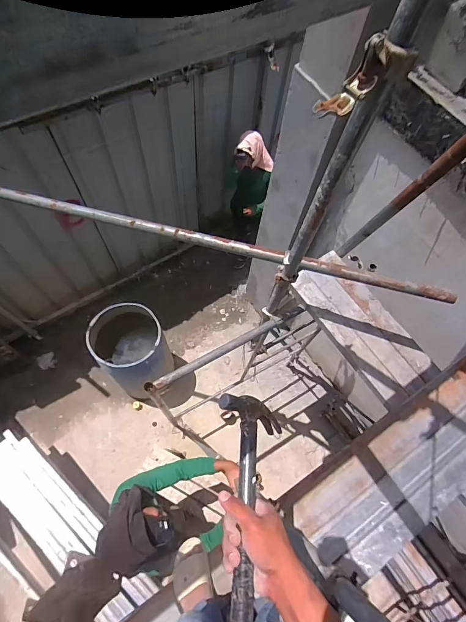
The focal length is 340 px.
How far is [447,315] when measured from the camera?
5.380ft

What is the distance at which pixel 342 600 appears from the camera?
26.86 inches

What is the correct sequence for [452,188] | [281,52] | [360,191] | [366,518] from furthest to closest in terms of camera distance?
[281,52] > [360,191] > [452,188] > [366,518]

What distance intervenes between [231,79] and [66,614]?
2852mm

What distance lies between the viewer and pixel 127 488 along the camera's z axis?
1.62m

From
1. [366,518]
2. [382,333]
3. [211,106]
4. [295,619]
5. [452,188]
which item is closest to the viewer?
[295,619]

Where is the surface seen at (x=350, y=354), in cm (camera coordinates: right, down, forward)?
(52.6, 19.5, 152.6)

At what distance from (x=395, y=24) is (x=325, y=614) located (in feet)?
2.71

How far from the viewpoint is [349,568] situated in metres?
1.17

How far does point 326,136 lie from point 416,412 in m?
1.30

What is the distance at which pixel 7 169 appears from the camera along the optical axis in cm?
215.5

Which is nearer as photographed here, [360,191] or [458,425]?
[458,425]

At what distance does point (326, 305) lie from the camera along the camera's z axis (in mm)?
1590

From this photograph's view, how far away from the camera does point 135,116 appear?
2.31 m

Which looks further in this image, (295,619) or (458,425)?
(458,425)

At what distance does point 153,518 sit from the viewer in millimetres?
1354

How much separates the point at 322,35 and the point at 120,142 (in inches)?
61.52

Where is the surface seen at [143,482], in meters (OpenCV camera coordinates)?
(-0.428, 0.819, 1.631)

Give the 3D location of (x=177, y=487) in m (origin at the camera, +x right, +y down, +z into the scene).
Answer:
(-0.392, 1.231, 2.393)

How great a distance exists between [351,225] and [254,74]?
1363 mm

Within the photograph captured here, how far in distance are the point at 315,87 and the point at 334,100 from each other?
1186mm

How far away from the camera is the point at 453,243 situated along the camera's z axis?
149.6cm

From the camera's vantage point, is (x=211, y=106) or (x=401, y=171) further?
(x=211, y=106)
